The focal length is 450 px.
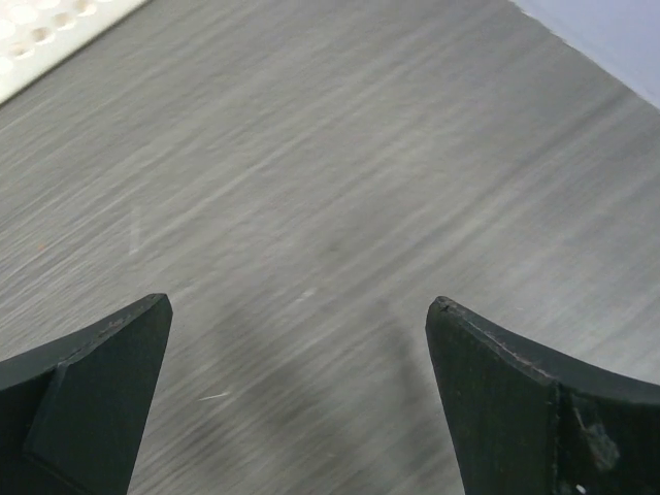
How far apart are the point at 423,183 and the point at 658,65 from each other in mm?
128

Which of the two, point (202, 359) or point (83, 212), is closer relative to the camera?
point (202, 359)

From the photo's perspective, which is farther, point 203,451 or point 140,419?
point 203,451

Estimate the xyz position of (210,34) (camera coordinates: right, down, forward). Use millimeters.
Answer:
(-73, -130, 268)

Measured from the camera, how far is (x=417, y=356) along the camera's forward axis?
0.612 feet

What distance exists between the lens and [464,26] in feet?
0.81

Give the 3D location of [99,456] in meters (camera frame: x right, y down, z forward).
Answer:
(-0.052, 0.048, 0.097)

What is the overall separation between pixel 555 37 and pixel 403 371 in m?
0.19

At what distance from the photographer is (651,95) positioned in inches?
8.65

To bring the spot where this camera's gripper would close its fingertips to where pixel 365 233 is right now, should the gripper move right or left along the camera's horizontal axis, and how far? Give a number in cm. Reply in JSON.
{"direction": "right", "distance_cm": 2.8}

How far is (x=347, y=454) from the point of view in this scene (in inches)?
6.90

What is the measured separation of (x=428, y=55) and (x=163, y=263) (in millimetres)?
177

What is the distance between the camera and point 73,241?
0.739 feet

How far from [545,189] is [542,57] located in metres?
0.08

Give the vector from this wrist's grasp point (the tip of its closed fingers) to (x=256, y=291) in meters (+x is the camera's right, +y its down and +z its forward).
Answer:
(-0.022, 0.000, 0.056)

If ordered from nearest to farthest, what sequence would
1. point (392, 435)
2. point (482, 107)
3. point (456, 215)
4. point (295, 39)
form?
point (392, 435)
point (456, 215)
point (482, 107)
point (295, 39)

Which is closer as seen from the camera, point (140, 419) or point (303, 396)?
point (140, 419)

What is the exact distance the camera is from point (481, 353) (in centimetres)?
10.6

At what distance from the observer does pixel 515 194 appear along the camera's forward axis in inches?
8.22

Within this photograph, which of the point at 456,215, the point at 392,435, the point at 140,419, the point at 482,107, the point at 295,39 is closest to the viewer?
the point at 140,419

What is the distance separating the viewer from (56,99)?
263mm

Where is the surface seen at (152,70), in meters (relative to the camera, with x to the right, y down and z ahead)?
(-0.108, -0.107, 0.263)

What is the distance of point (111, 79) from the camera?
26.4 centimetres

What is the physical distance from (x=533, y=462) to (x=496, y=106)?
0.19m

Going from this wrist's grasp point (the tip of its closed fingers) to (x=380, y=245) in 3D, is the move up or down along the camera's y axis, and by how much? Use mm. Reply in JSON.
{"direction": "up", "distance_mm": 21}

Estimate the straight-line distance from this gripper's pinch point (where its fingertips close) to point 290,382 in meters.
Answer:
0.05

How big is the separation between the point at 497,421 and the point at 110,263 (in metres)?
0.19
